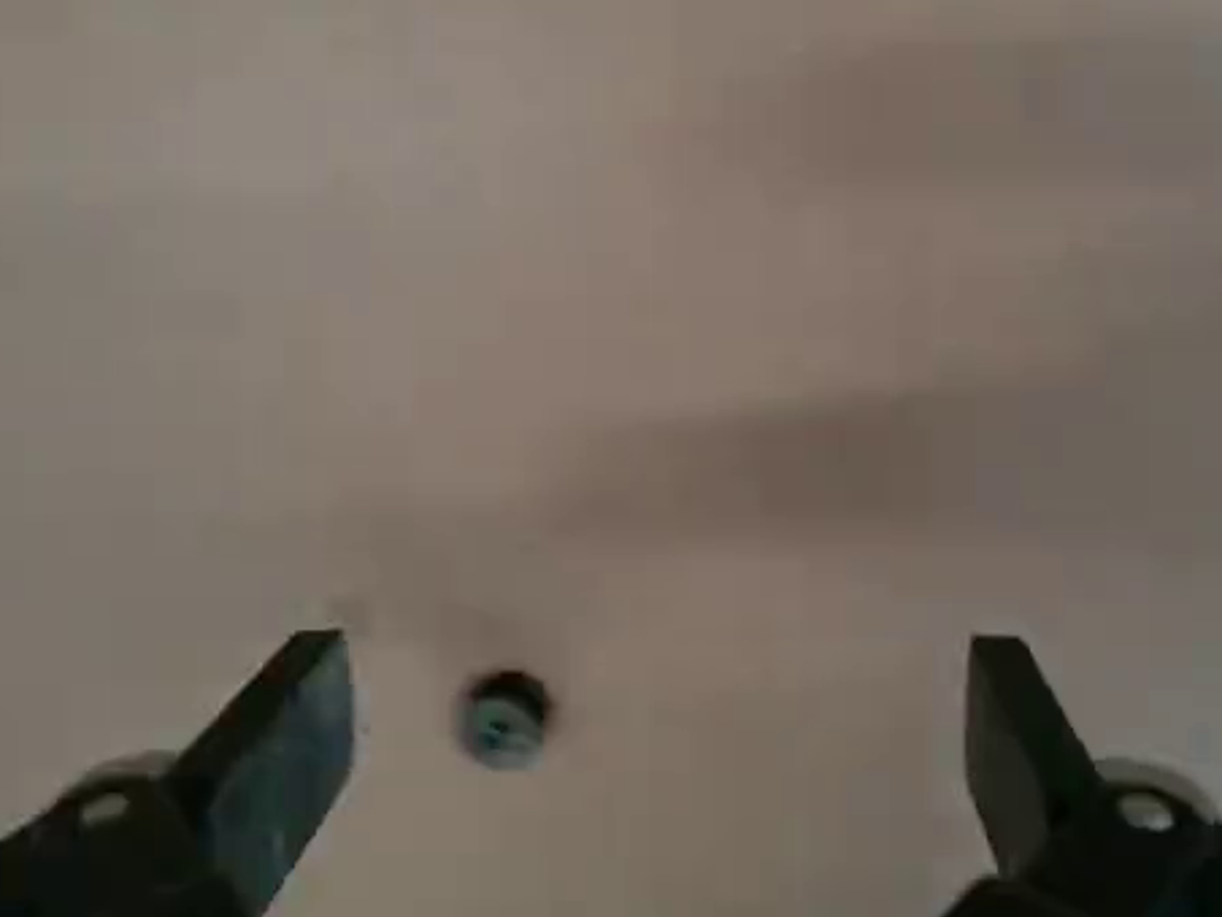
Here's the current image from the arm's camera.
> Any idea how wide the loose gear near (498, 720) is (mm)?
22 millimeters
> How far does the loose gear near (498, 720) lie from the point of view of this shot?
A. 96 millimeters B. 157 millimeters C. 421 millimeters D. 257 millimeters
D.
